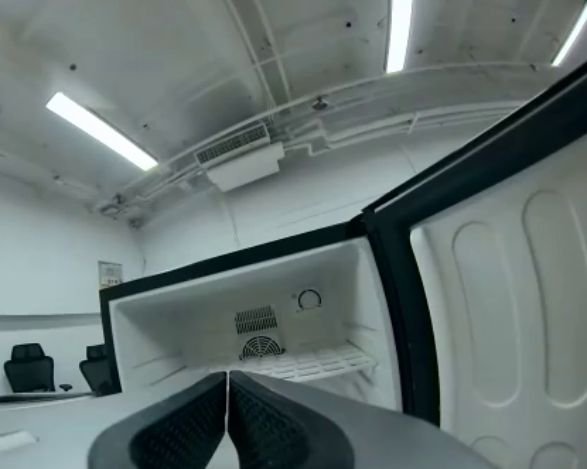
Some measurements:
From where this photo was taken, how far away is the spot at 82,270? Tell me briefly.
Around 194 centimeters.
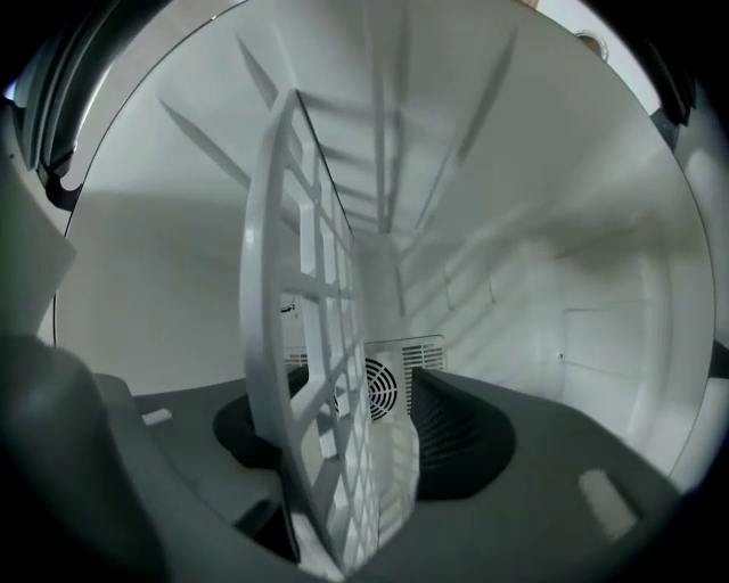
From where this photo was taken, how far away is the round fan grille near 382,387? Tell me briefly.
Around 18 centimeters.
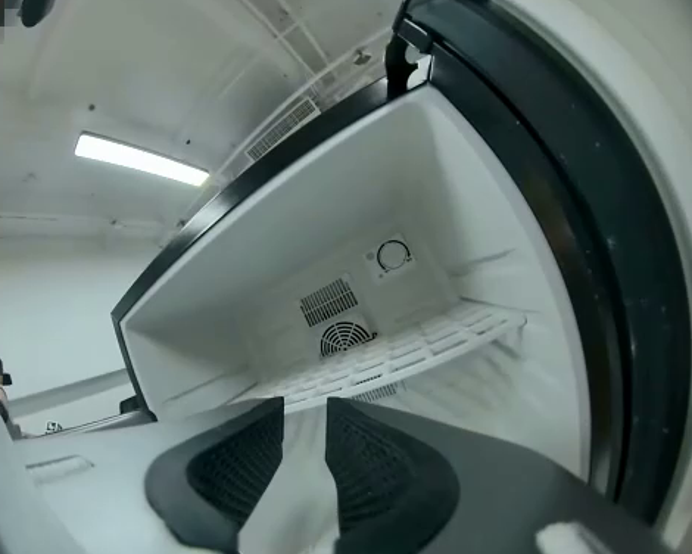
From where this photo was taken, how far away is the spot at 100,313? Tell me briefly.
Around 156 centimeters.
